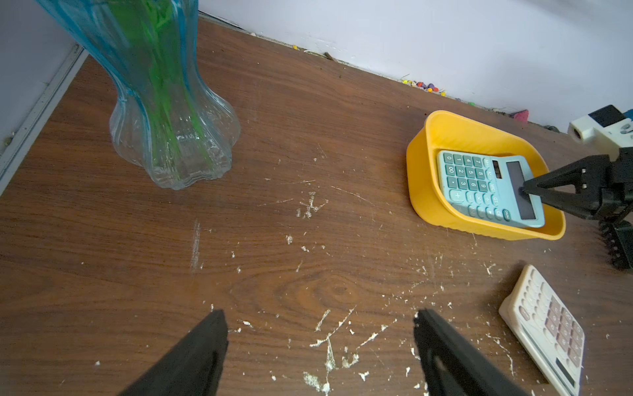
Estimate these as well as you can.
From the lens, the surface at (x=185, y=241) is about 24.6 cm away.
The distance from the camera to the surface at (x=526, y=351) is 31.9 cm.
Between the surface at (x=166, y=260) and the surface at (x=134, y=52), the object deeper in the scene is the surface at (x=166, y=260).
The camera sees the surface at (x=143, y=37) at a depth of 12.5 cm.
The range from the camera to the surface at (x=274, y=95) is 34.6 cm.
